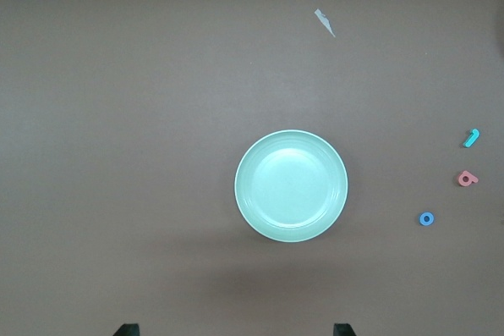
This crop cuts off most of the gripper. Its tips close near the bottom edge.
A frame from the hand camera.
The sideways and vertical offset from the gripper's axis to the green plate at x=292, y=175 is 0.07 metres to the right and 0.08 metres up.
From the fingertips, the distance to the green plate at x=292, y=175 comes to 0.45 metres.
